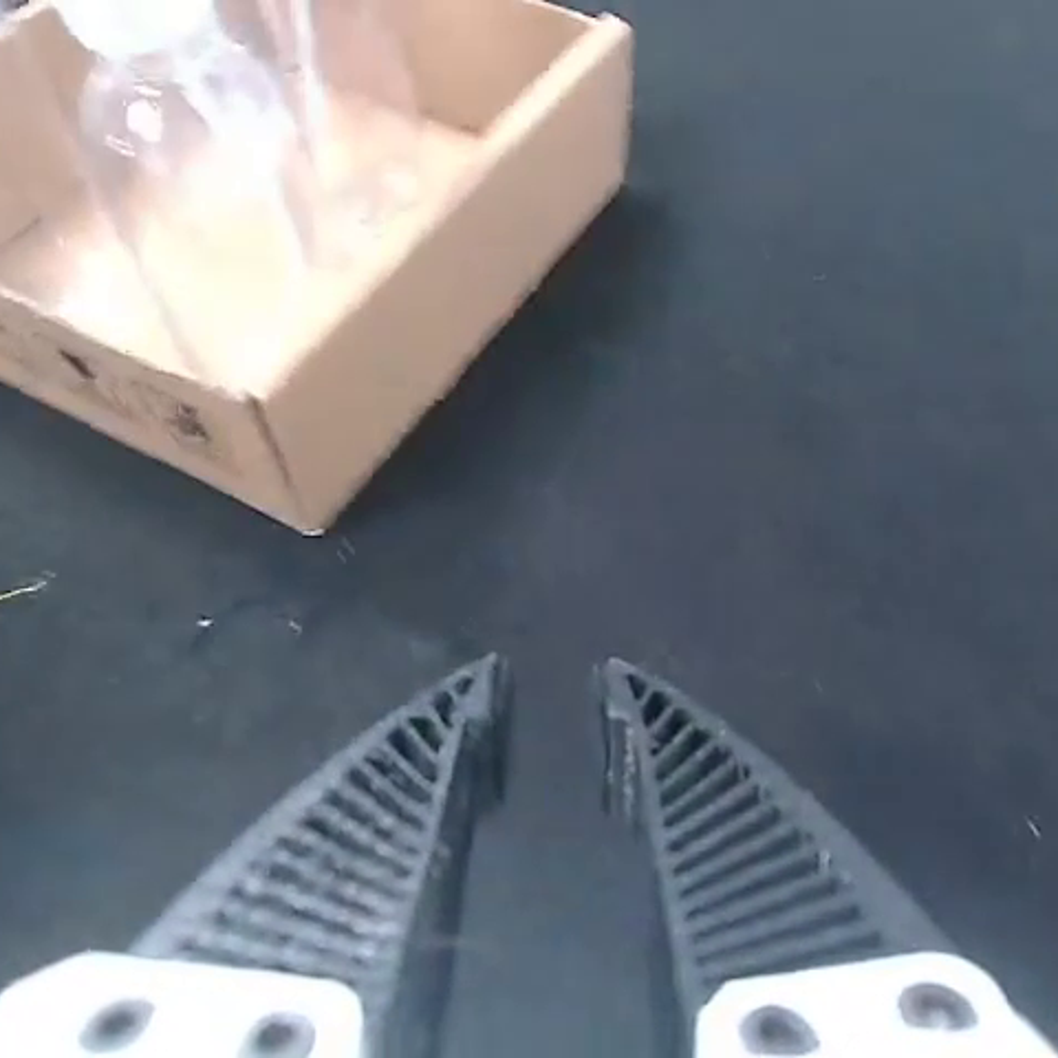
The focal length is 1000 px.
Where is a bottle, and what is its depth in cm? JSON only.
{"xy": [219, 298], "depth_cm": 27.4}
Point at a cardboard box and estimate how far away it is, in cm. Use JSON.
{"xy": [289, 428], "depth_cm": 21.5}
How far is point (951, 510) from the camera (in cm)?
22.7
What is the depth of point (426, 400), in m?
0.25
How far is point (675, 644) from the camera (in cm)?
21.4
